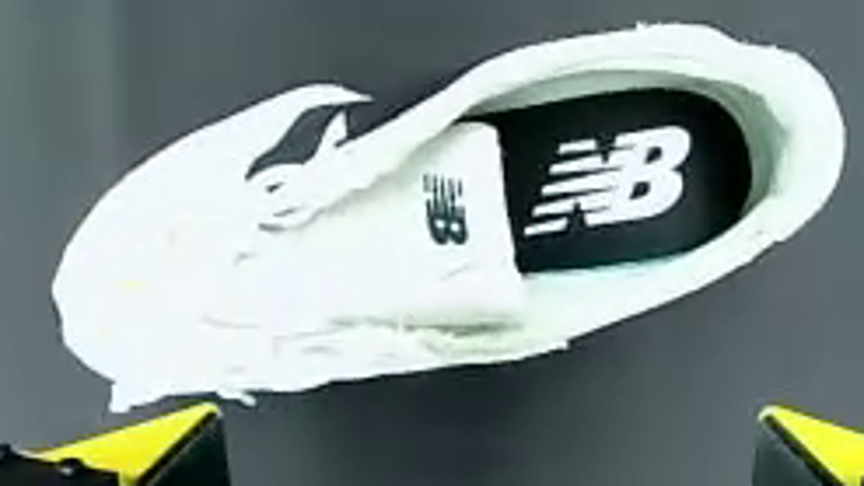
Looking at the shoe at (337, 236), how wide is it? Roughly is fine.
That'd be about 0.07 m.

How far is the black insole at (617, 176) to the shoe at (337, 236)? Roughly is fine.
0.09 m or so.

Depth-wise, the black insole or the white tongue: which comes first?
That's the white tongue.

